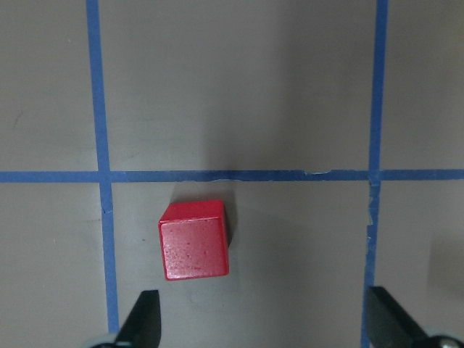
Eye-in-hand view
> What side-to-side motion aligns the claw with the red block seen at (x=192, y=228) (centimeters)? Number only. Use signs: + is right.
-4.4
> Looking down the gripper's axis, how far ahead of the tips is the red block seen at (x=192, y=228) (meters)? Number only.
0.090
